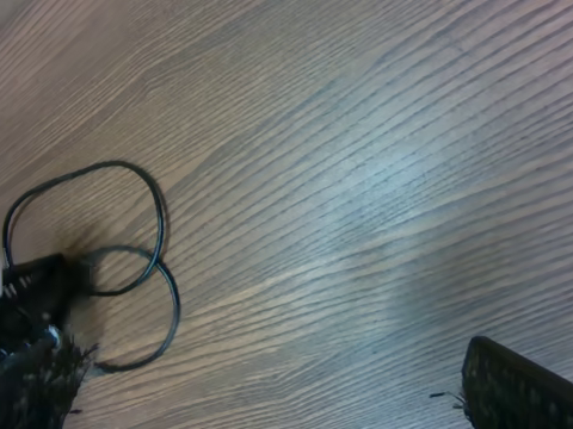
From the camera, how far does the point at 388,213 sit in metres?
0.289

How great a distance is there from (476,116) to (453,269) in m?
0.109

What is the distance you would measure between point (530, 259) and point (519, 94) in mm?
111

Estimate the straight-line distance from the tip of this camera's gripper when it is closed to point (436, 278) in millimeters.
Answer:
214

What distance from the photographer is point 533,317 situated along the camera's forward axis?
26.0 cm

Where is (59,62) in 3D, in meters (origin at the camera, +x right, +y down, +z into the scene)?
(-0.234, -0.157, 0.389)

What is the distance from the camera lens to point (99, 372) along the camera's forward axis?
371mm

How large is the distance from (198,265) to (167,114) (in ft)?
0.456

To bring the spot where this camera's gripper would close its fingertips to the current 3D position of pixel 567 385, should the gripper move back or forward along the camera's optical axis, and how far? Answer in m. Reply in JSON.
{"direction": "back", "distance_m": 0.026}

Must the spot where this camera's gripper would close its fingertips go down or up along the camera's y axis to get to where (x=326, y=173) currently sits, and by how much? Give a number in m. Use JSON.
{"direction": "up", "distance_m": 0.067}

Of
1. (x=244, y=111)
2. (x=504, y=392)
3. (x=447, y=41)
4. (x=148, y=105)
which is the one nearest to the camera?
(x=504, y=392)

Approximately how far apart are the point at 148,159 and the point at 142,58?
0.311 ft

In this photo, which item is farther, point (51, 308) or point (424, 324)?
point (51, 308)

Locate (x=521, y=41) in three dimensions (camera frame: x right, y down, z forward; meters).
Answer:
(0.158, -0.117, 0.262)

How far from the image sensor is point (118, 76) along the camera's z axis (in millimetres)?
365

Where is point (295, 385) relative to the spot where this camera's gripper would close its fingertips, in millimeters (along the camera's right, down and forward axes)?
(10, 103, 215)

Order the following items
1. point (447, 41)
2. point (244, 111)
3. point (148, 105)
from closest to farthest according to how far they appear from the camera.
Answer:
point (447, 41)
point (244, 111)
point (148, 105)

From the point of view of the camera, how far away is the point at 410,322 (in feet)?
0.931

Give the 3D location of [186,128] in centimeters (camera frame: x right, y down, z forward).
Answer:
(-8.9, -7.7, 34.2)

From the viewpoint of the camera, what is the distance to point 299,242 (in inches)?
12.20

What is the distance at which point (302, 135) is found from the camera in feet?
1.014

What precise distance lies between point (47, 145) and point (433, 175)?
375 millimetres

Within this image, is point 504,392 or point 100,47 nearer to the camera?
point 504,392

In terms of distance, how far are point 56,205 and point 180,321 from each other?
182 mm

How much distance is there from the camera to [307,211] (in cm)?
30.8

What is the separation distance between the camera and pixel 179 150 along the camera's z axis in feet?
1.129

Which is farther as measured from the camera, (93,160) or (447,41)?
(93,160)
